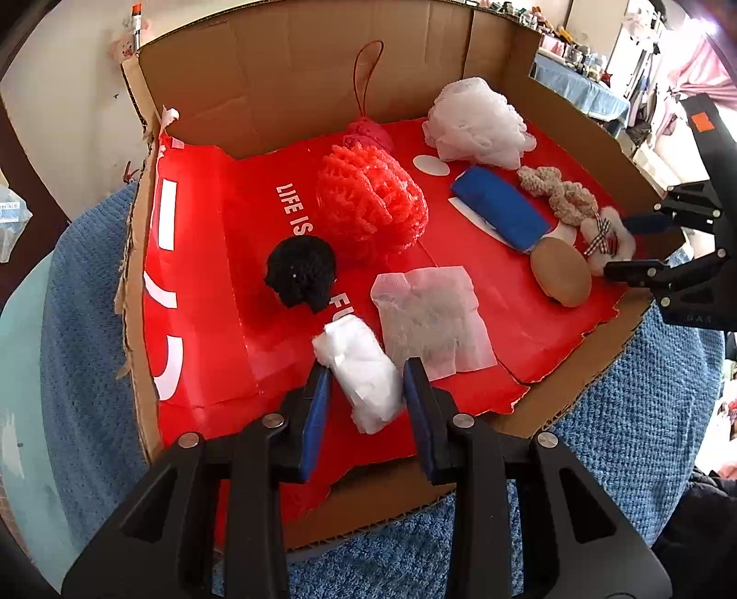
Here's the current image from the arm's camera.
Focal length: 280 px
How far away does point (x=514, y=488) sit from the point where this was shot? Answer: Maybe 10.8 cm.
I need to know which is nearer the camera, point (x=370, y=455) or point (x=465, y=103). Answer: Pretty sure it's point (x=370, y=455).
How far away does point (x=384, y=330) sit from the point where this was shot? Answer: Close to 13.8 cm.
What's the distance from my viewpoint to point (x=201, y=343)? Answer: Around 11.4 cm.
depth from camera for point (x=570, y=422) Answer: It's about 12.4 cm away.
